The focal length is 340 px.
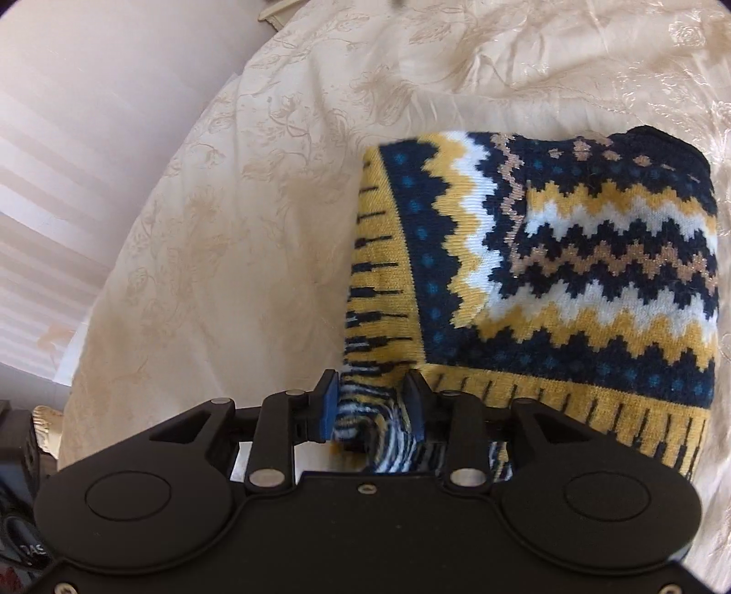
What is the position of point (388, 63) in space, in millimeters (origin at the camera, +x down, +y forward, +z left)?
(-268, 317, -20)

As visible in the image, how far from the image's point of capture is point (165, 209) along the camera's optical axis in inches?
15.12

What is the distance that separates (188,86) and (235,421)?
4.656 ft

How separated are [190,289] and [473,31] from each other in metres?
0.42

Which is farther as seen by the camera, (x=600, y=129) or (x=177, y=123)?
(x=177, y=123)

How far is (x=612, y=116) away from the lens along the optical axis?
0.17 metres

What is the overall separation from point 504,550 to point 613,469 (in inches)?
1.22

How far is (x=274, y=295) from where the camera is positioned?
0.26 m

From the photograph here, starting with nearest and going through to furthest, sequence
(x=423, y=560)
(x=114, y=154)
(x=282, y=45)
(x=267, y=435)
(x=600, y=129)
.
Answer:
(x=423, y=560) → (x=267, y=435) → (x=600, y=129) → (x=282, y=45) → (x=114, y=154)

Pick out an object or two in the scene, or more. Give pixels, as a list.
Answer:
- folded-over panel (570, 256)

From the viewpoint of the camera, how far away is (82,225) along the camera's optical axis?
0.81 metres

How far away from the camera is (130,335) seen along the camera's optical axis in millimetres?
342

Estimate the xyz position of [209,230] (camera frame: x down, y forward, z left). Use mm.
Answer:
(-74, 330, 171)

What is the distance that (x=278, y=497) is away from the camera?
0.05 m

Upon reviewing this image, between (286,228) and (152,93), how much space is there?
116.3 cm

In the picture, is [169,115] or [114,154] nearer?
[114,154]

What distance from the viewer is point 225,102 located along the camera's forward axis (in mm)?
457

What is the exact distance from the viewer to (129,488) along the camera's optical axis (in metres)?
0.04
